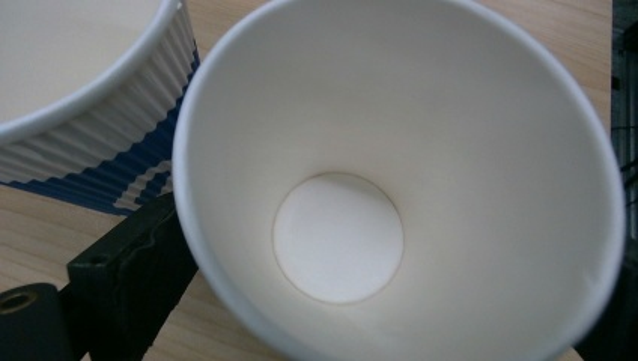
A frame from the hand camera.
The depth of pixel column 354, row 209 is 14.6 centimeters.
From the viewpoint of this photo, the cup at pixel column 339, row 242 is 14.1 centimeters away.
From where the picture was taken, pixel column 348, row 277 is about 13.5 centimeters away.
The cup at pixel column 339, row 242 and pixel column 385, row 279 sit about 2.4 centimeters from each other.
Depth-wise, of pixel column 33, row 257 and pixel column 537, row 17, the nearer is pixel column 33, row 257.
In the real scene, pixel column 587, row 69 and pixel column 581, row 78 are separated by 0.8 centimeters, point to point.
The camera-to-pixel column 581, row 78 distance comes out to 18.3 centimeters.
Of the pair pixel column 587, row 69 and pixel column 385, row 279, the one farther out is pixel column 587, row 69.
